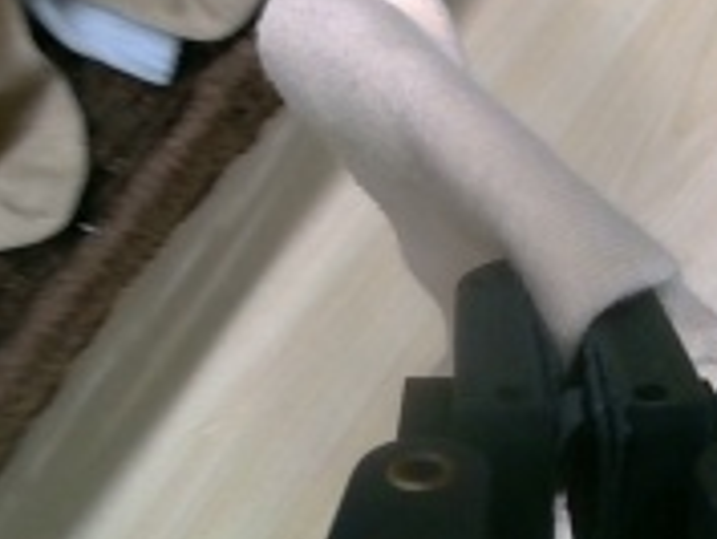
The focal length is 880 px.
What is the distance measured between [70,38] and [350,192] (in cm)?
9.9

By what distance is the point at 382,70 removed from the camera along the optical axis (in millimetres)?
122

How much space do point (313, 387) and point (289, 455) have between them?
0.96 inches

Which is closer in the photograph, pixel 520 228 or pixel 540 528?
pixel 540 528

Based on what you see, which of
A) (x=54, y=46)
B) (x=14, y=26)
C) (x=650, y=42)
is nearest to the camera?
(x=14, y=26)

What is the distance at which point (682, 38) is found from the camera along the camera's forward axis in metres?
0.325

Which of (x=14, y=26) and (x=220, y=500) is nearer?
(x=14, y=26)

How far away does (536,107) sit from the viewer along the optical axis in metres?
0.316

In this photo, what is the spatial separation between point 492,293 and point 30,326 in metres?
0.110

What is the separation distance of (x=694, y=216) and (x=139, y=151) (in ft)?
0.658

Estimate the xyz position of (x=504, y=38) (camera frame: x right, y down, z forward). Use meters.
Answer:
(0.053, -0.084, 0.315)

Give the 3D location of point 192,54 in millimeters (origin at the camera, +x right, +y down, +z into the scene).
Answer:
(-52, -69, 290)

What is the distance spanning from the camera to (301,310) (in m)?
0.303

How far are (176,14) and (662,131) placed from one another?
0.583ft

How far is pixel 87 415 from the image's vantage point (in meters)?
0.293

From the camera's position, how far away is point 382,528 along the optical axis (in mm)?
66

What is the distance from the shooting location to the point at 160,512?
295 mm

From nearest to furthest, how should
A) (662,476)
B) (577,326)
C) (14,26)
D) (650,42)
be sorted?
(662,476) < (577,326) < (14,26) < (650,42)

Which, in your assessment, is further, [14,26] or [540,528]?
[14,26]

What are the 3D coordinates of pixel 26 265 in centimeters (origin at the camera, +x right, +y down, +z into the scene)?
(-10.1, -0.1, 28.5)

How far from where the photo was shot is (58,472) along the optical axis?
291 mm

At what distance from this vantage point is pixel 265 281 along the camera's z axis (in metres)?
0.302

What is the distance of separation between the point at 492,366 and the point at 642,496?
0.019 meters
